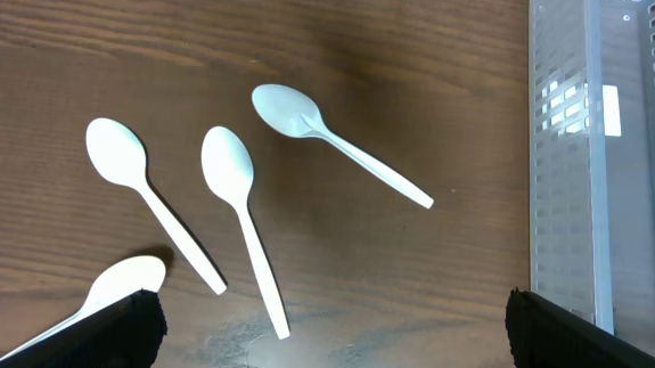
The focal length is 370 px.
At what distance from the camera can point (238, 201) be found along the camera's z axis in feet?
0.932

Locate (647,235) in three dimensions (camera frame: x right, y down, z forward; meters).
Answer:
(0.259, 0.041, 0.294)

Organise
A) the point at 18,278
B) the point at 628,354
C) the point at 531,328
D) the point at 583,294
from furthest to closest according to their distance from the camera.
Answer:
the point at 18,278, the point at 583,294, the point at 531,328, the point at 628,354

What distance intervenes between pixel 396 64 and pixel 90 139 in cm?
25.3

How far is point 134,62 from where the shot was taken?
0.982 ft

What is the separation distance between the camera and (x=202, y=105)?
29.6 cm

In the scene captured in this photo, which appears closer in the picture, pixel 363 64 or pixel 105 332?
pixel 105 332

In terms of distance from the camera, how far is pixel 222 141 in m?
0.291

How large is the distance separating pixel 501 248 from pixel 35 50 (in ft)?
1.332

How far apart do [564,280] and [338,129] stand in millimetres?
192

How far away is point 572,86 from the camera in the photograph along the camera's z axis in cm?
24.7

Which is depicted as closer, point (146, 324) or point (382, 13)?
point (146, 324)

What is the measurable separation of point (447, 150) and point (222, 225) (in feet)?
0.615

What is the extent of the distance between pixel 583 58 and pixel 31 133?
1.316ft

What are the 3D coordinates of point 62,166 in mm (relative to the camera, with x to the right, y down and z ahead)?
(-204, -13, 283)

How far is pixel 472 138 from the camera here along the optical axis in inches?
11.97

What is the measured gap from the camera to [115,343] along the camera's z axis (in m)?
0.077

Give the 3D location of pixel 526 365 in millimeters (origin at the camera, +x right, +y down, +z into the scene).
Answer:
(47, 43, 86)

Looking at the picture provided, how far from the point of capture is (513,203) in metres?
0.297

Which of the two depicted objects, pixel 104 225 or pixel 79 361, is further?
pixel 104 225

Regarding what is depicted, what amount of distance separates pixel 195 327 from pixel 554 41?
1.127 feet

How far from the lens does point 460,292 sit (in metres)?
0.284

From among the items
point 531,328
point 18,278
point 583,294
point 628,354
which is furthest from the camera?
point 18,278
